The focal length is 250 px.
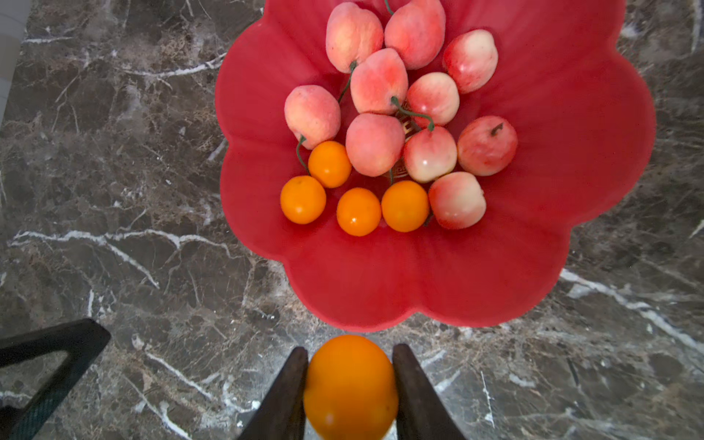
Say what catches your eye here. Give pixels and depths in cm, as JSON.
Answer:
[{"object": "red flower-shaped fruit bowl", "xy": [457, 289], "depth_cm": 14.7}]

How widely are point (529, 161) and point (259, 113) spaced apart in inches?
7.53

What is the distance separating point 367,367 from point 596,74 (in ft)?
0.58

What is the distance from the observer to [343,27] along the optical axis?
16.7cm

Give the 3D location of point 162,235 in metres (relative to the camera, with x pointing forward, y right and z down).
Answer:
(0.247, -0.189, 0.016)

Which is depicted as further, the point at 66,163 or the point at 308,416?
the point at 66,163

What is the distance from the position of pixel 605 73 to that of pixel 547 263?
9.6 centimetres

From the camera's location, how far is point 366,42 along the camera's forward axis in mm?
169

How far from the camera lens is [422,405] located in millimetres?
65

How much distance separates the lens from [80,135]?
28.3cm

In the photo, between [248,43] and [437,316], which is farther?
[248,43]

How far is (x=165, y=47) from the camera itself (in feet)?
0.86

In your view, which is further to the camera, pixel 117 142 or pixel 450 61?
pixel 117 142

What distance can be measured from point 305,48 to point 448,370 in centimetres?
25.3

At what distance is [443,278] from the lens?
15.5cm

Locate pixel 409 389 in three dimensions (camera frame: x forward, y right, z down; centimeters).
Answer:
(7.2, 1.7, 4.6)

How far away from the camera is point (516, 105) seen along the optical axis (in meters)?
0.17

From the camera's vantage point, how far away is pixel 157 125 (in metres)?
0.26
